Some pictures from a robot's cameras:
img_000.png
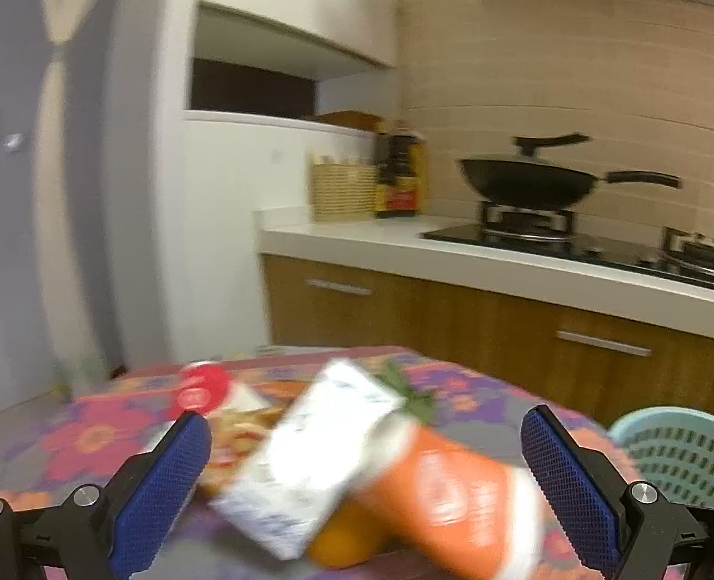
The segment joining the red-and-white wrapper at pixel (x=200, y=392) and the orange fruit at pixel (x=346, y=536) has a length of 214 mm.
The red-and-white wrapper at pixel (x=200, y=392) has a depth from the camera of 347 mm.
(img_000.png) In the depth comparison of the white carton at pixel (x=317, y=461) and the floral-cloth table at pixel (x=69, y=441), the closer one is the white carton.
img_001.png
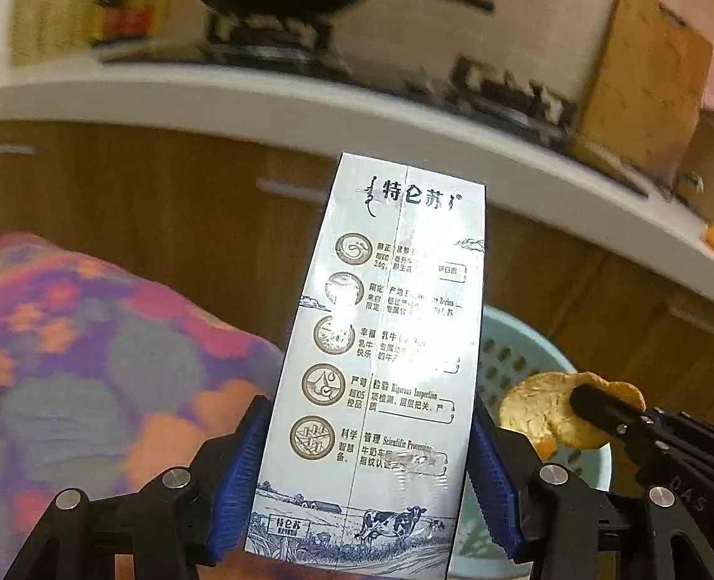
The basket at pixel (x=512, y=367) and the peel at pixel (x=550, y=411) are 226 mm apart.
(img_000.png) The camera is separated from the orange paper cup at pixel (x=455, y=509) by 184 mm.
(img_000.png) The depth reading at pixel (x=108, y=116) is 716 mm.
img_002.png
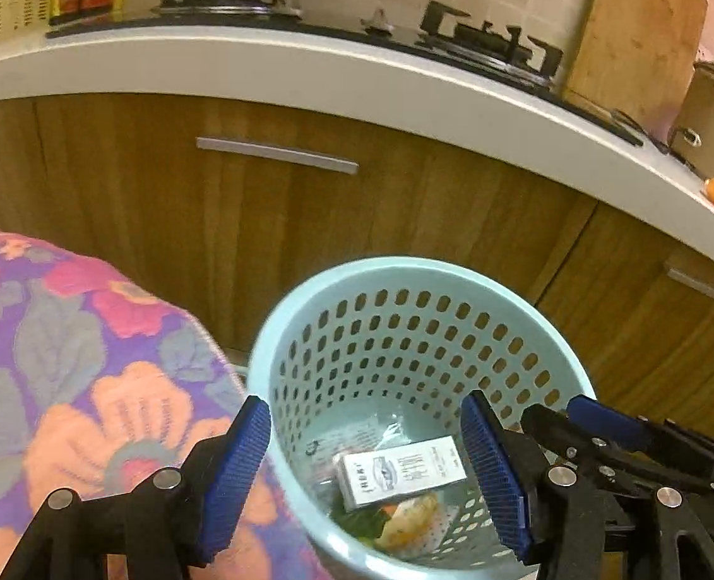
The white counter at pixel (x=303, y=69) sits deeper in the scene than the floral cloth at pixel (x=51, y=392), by 122 mm.
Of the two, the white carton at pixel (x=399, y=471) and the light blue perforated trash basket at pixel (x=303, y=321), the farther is the white carton.
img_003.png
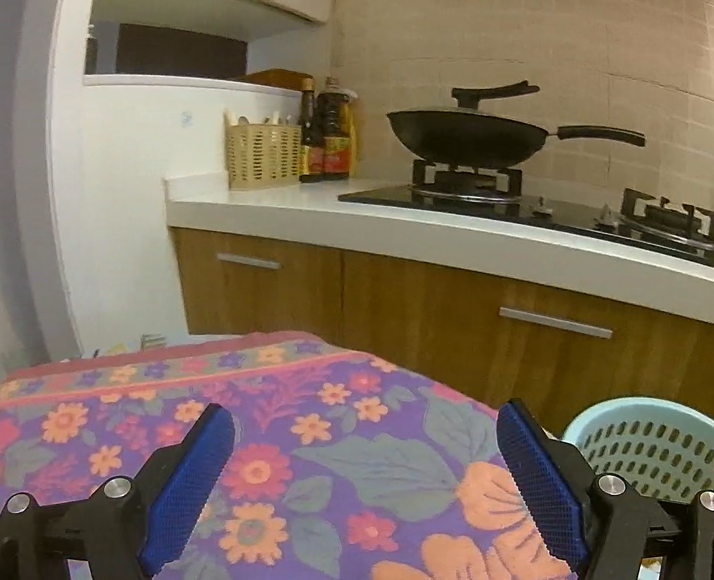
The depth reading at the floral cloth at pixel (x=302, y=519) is 196 mm.
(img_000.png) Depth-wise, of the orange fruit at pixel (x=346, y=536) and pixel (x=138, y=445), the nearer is the orange fruit at pixel (x=346, y=536).
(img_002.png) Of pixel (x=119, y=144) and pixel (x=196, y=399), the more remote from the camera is pixel (x=119, y=144).
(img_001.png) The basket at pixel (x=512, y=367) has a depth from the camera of 393 mm.
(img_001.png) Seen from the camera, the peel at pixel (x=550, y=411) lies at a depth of 179 mm.
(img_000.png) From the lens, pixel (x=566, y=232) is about 731 mm away.
